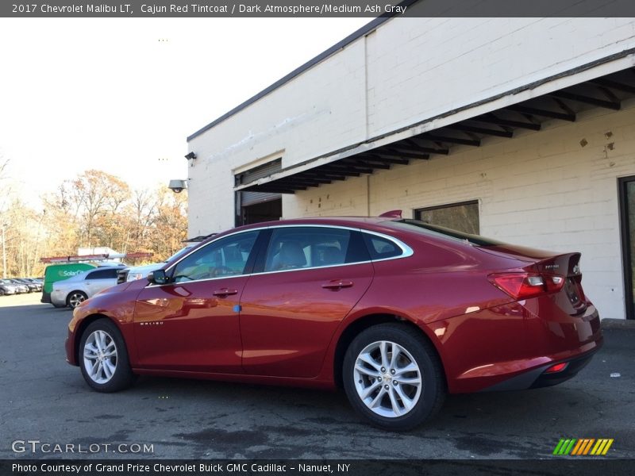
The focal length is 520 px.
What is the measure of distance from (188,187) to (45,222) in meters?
48.7

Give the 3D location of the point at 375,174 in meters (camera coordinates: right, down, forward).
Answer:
(1.45, -1.58, 12.91)

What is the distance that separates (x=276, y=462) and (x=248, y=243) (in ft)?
6.49

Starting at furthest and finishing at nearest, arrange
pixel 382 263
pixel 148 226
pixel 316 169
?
pixel 148 226 → pixel 316 169 → pixel 382 263

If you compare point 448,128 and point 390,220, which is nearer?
point 390,220

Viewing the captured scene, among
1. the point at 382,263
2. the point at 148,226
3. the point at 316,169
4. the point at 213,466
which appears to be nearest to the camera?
the point at 213,466

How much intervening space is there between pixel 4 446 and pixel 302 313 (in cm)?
233

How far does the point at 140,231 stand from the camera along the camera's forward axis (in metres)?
67.1

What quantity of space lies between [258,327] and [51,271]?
54.5 feet

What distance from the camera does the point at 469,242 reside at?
3912 mm

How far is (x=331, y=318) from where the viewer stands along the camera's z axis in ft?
12.8

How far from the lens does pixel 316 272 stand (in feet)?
13.5

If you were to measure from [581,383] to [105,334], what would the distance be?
4.64m

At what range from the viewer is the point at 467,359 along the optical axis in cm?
344

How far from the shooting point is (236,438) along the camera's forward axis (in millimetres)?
3750

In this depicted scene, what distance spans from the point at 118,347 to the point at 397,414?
2.87 metres

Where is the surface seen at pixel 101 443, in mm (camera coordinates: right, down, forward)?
(-1543, 1469, 3729)

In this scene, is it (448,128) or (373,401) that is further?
(448,128)

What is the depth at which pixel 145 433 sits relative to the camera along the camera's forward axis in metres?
3.91

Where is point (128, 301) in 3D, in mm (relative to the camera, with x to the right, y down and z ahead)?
(-1825, 619, 5043)

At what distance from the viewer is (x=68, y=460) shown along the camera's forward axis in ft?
11.2

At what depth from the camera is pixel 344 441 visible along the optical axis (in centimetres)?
361
